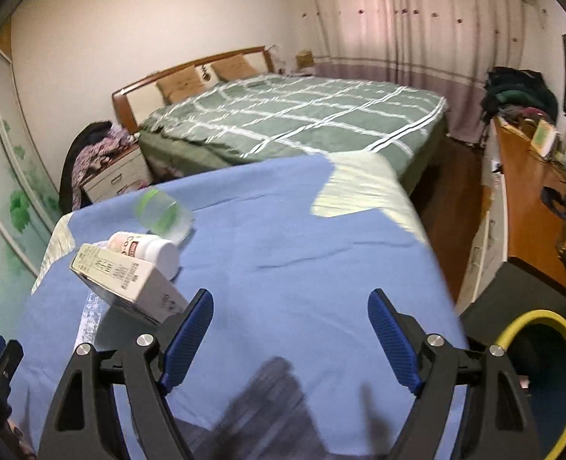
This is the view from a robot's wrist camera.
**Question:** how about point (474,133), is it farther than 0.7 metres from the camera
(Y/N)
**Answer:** Y

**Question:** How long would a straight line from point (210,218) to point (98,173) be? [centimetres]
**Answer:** 183.3 centimetres

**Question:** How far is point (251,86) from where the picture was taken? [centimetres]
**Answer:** 200.2 centimetres

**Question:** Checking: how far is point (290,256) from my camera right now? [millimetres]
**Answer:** 218 millimetres

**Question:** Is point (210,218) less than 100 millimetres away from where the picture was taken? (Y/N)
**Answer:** N

